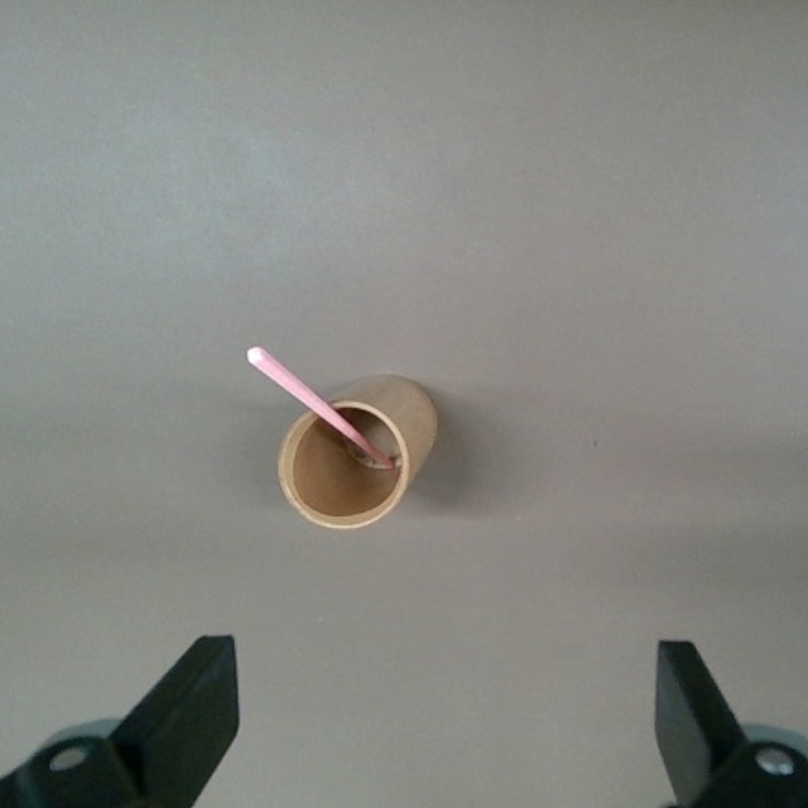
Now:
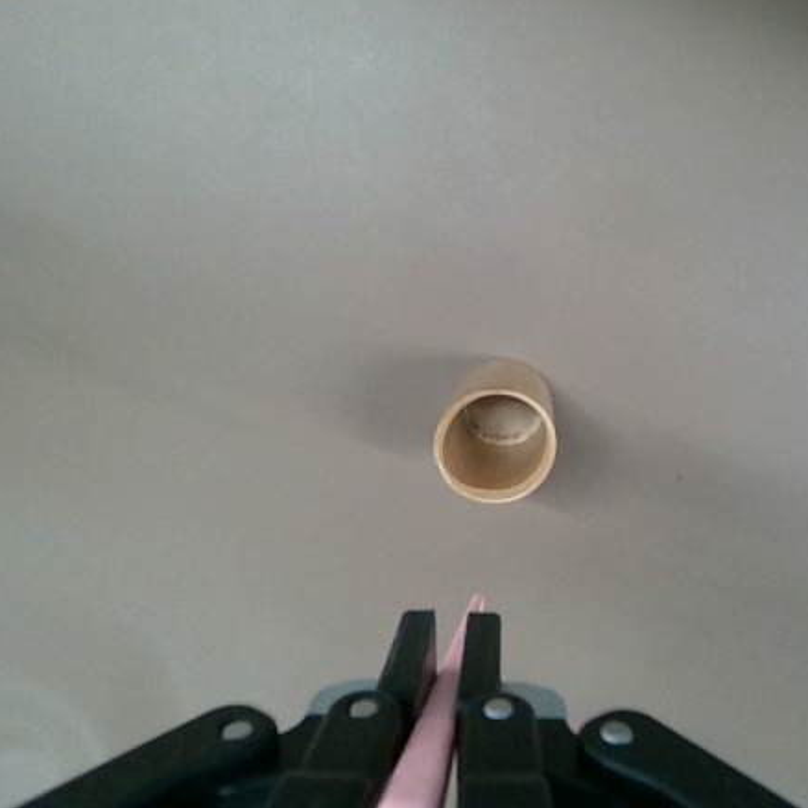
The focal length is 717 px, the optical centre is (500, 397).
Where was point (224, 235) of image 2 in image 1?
[59, 345]
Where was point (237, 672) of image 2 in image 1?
[220, 788]
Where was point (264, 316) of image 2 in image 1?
[124, 412]
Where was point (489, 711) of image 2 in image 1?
on the gripper
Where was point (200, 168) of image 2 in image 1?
[15, 287]
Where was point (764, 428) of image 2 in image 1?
[664, 360]
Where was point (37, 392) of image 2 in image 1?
out of view
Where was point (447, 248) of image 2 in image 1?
[275, 284]
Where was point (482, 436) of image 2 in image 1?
[372, 463]
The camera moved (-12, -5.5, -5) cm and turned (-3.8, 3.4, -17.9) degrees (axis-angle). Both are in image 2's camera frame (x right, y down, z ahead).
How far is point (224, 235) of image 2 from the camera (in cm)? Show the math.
Same point in image 1: (59, 345)
Lens distortion: small
With the camera's turn undone = (59, 345) rotated by (3.8, -3.4, 17.9) degrees = (40, 147)
Parallax in x = 40 - 224 = -184 px
Pixels from centre = 40 - 500 = -460 px
Depth = (focal length * move right - pixels from centre * move ahead) / parallax = (717 * (-12) - (-460) * (-5)) / (-184) = (-8604 - 2300) / (-184) = -10904 / (-184) = 59.3 cm
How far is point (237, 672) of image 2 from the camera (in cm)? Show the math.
Same point in image 1: (220, 788)
Lens distortion: small
With the camera's turn undone = (220, 788) rotated by (3.8, -3.4, 17.9) degrees = (79, 630)
Parallax in x = 79 - 237 = -158 px
Pixels from centre = 79 - 500 = -421 px
Depth = (focal length * move right - pixels from centre * move ahead) / parallax = (717 * (-12) - (-421) * (-5)) / (-158) = (-8604 - 2105) / (-158) = -10709 / (-158) = 67.8 cm
